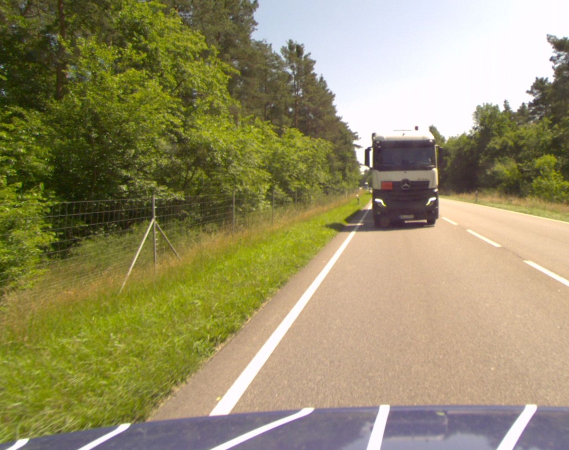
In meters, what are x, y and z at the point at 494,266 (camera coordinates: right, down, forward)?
(4.07, 0.84, 7.81)

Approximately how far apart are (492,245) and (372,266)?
3.88 m

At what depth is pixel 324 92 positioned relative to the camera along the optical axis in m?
69.2

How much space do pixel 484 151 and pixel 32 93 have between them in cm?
6073

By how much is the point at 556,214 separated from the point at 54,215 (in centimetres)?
1903

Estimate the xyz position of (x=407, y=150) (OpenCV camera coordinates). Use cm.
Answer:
(486, -291, 1630)

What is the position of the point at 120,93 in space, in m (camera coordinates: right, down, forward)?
(-5.03, -4.27, 15.22)

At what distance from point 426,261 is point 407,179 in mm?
7969

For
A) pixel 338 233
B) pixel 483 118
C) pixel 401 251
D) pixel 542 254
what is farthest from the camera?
pixel 483 118

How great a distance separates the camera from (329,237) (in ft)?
44.8

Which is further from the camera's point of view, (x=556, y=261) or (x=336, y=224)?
(x=336, y=224)

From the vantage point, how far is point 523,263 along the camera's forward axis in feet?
26.1

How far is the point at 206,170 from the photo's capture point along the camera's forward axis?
68.3 ft

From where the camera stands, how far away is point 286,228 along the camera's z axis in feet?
52.7

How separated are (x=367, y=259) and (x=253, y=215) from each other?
39.5 feet

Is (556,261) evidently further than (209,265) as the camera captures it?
No

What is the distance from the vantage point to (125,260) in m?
14.0

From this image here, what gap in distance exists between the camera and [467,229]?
1426 centimetres

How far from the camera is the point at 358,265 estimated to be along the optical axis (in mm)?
9106

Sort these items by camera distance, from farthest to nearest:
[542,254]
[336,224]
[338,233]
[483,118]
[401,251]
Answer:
1. [483,118]
2. [336,224]
3. [338,233]
4. [401,251]
5. [542,254]

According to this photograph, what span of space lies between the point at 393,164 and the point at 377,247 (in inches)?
262

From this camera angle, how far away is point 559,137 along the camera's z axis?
121 ft

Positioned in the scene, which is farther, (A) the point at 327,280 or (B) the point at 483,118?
(B) the point at 483,118
